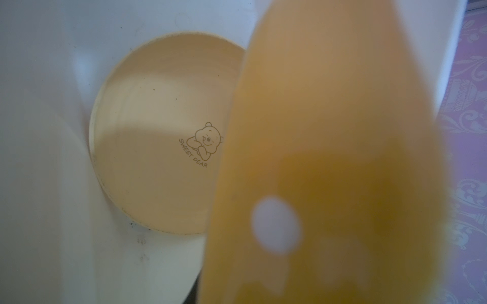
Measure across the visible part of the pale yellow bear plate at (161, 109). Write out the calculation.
True span ≈ 17.1 cm
Edge pixels: (137, 222), (178, 32)
Span in pixels = sqrt((178 - 137)^2 + (222 - 32)^2) = 194 px
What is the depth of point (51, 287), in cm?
16.6
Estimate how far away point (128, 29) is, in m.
0.151
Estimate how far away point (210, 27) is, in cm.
18.9
